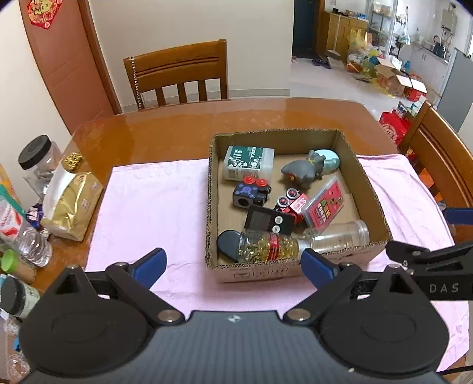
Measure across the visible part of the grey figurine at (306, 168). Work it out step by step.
True size ≈ 4.2 cm
Edge pixels: (300, 159), (314, 180)
Apparent size = √((314 − 300)² + (180 − 159)²) = 25 px
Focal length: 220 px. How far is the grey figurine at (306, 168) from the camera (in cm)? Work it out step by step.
Depth = focal length × true size / apparent size = 220 × 4.2 / 25 = 37.0 cm
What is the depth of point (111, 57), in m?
1.523
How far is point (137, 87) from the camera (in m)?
0.698
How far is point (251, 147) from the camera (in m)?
0.381
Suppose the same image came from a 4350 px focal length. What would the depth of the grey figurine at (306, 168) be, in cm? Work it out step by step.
Depth = focal length × true size / apparent size = 4350 × 4.2 / 25 = 730.8 cm
